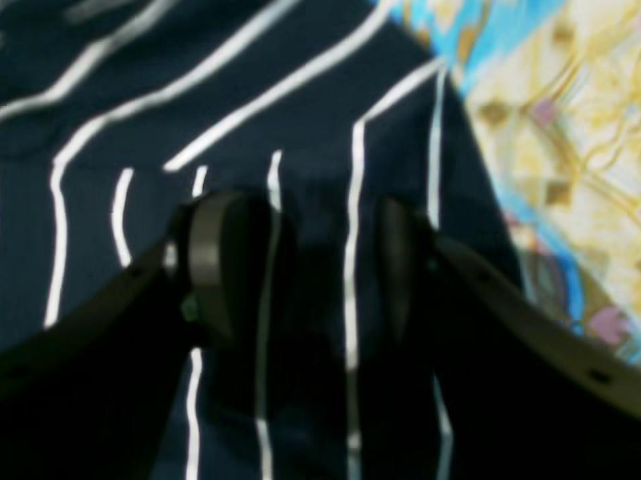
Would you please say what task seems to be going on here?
Grasping or folding fabric.
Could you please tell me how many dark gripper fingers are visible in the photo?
There are two dark gripper fingers visible.
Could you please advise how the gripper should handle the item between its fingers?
Pinch a fold and lift gently.
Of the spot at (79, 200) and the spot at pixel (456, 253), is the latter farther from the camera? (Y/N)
N
